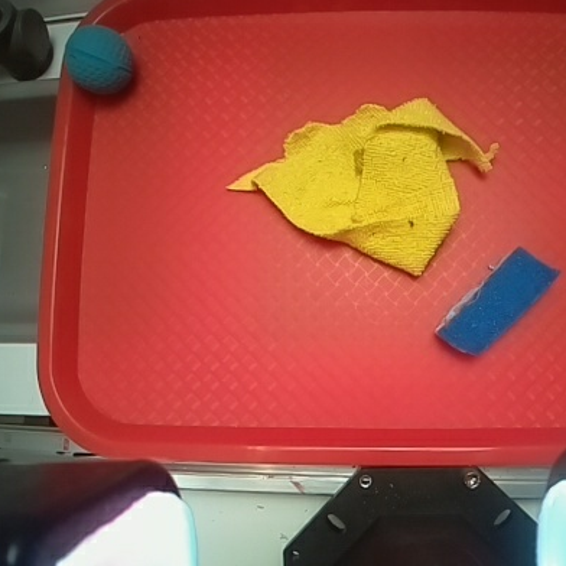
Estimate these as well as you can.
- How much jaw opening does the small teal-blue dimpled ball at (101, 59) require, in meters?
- about 0.045 meters
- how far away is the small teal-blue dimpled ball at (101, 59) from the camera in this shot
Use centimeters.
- about 30.1 centimeters
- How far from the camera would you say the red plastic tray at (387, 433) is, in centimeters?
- about 29.5 centimeters
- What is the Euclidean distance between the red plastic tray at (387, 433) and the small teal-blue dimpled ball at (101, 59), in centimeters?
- about 30.7 centimeters
